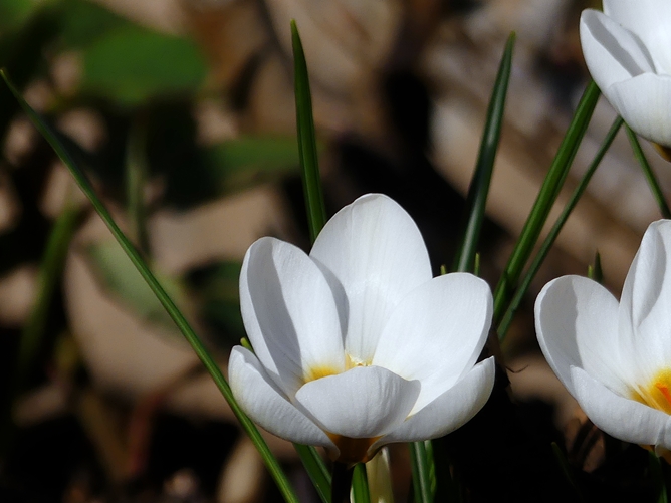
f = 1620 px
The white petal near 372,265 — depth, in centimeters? 23.4 centimeters
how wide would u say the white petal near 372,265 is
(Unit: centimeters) 1.7 centimeters
